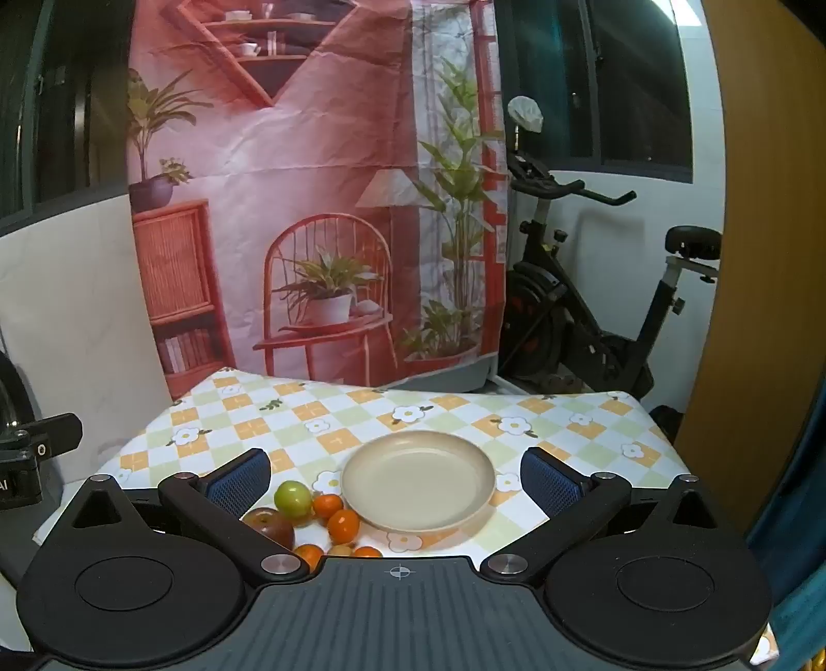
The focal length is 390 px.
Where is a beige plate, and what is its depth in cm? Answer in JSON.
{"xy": [406, 481], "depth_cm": 49.3}
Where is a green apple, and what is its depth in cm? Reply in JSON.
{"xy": [294, 499], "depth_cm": 42.1}
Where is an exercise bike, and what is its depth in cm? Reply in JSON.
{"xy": [555, 348], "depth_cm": 142.8}
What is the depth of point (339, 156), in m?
0.985
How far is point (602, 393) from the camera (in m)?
0.686
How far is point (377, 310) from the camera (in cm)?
123.3
